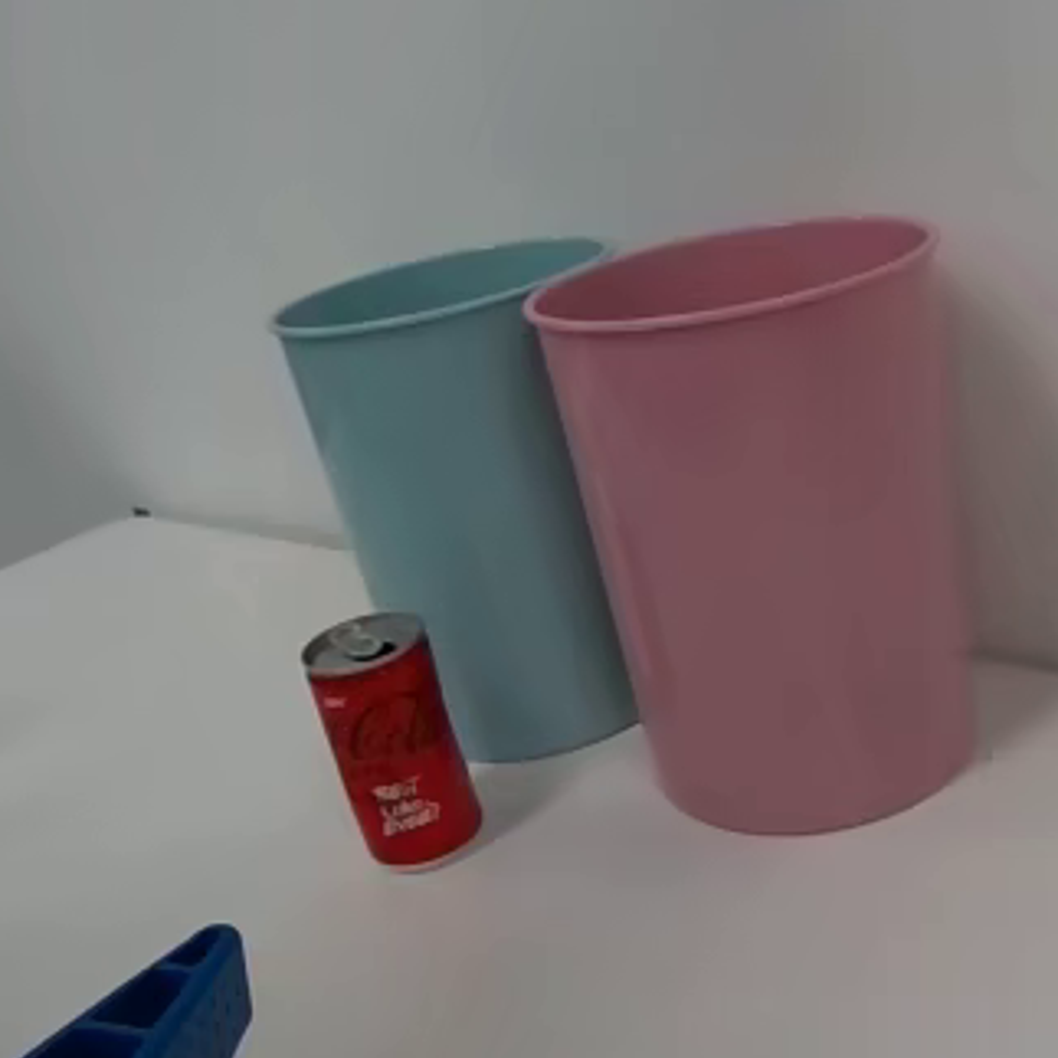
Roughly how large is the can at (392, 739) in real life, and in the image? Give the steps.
Real span ≈ 10.9 cm
Edges: (356, 621), (430, 862)
Span in the image = sqrt((430 - 356)^2 + (862 - 621)^2) = 252 px
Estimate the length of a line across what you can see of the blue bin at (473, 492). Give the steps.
Real span ≈ 26.2 cm
Edges: (437, 256), (469, 756)
Span in the image = sqrt((469 - 437)^2 + (756 - 256)^2) = 501 px
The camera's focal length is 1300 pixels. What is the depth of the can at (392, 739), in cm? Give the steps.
Depth = focal length * real span / span in the image = 1300 * 10.9 / 252 = 56.2 cm
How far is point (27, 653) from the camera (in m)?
0.88
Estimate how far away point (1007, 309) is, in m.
0.56
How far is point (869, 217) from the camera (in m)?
0.55
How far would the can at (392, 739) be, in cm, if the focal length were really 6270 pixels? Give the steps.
Depth = focal length * real span / span in the image = 6270 * 10.9 / 252 = 271.2 cm
